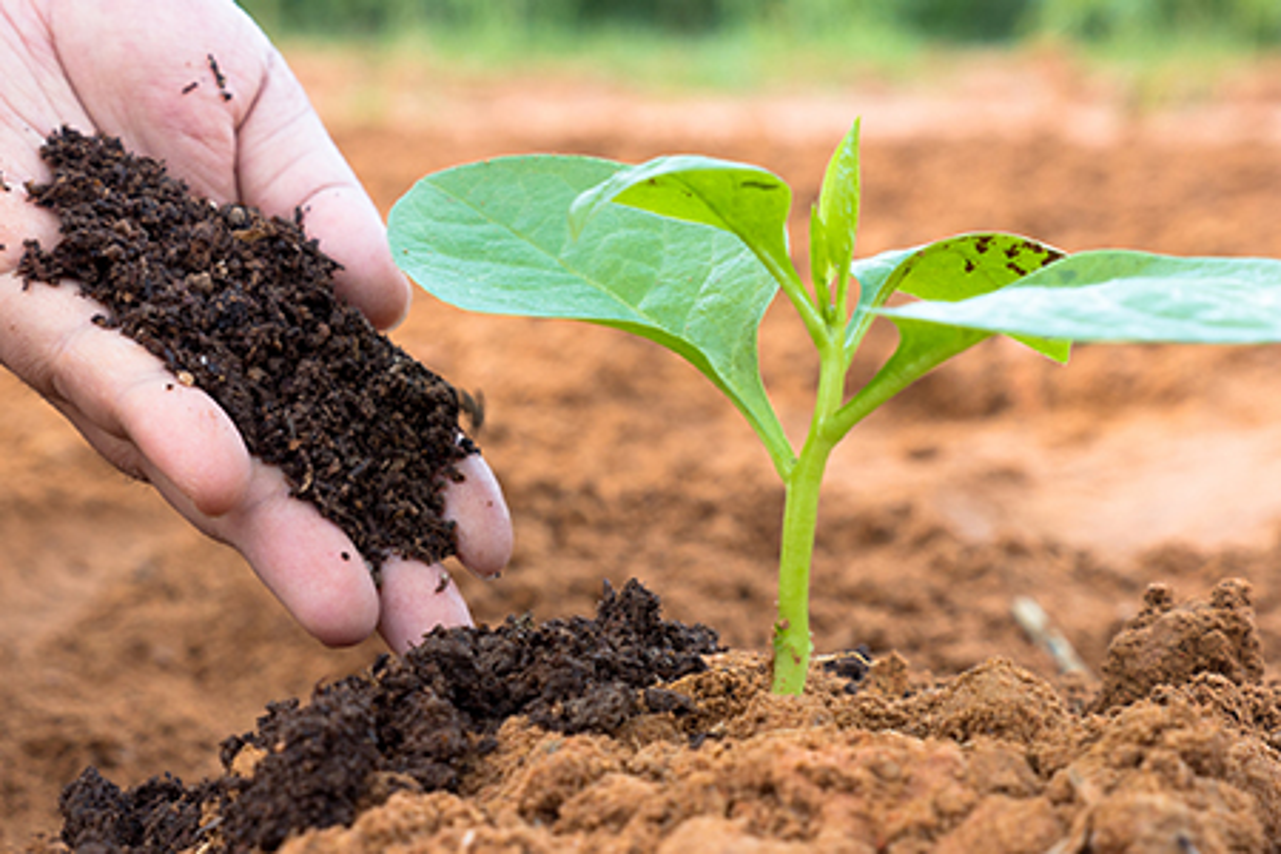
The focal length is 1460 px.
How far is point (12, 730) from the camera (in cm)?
41.4
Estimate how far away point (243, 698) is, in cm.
45.2
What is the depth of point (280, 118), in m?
0.424
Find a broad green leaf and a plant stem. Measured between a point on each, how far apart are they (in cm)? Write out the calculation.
Broad green leaf: pixel (593, 269), depth ≈ 32.7 cm
Plant stem: pixel (804, 525), depth ≈ 29.8 cm
Gap in the image plane ≈ 7.1 cm
Depth gap = 32.7 - 29.8 = 2.9 cm
Straight-line distance = √(gap in the image plane² + depth gap²) = √(7.1² + 2.9²) = 7.7 cm
